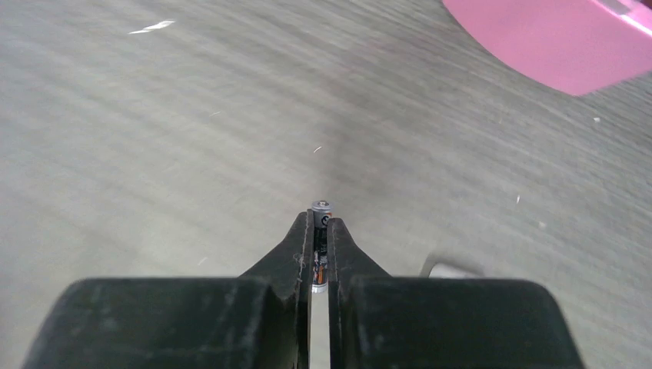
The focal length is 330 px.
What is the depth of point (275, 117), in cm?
19.6
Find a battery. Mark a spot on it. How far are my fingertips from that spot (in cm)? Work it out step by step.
Where the fingertips would meet: at (320, 223), depth: about 14.9 cm
Battery: at (322, 207), depth: about 13.8 cm
Ahead = object depth - fingertip depth = 13.8 - 14.9 = -1.1 cm
Right of the fingertips: about 0.1 cm
Down from the fingertips: about -0.8 cm
Straight-line distance = sqrt(ahead^2 + right^2 + down^2) = sqrt((-1.1)^2 + 0.1^2 + (-0.8)^2) = 1.4 cm
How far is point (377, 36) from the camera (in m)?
0.182
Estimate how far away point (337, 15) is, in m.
0.182
